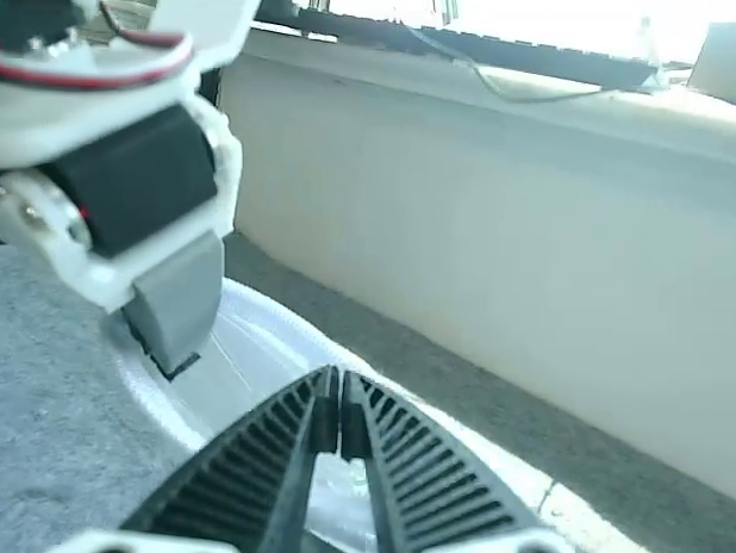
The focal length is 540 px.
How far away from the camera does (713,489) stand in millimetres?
404

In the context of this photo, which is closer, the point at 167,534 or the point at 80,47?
the point at 167,534

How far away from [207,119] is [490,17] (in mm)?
850

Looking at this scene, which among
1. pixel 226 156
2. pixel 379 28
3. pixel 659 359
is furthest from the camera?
pixel 379 28

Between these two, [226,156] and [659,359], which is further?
[659,359]

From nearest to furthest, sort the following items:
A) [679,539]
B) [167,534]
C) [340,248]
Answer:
[167,534]
[679,539]
[340,248]

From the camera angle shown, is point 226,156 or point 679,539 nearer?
point 226,156

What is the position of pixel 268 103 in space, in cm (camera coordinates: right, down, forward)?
(-12.0, -20.9, 65.3)

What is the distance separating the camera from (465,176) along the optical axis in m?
0.495

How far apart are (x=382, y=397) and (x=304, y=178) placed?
1.784 ft

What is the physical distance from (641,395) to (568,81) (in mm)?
252

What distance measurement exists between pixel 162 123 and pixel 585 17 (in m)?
0.800

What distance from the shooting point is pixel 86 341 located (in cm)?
44.8

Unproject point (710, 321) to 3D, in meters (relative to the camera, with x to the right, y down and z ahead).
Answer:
(0.249, 0.033, 0.387)

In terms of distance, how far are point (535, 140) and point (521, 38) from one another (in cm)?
7.9

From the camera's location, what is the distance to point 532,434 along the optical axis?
434 millimetres

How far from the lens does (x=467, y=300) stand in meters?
0.520

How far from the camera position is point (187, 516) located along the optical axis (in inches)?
3.17

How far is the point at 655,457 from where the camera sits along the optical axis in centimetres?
43.0

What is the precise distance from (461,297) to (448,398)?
0.353 feet

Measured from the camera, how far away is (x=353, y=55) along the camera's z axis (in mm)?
518

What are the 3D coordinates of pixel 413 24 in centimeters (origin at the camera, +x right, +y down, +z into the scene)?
(3.9, -21.5, 46.0)

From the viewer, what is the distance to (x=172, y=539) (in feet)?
0.243
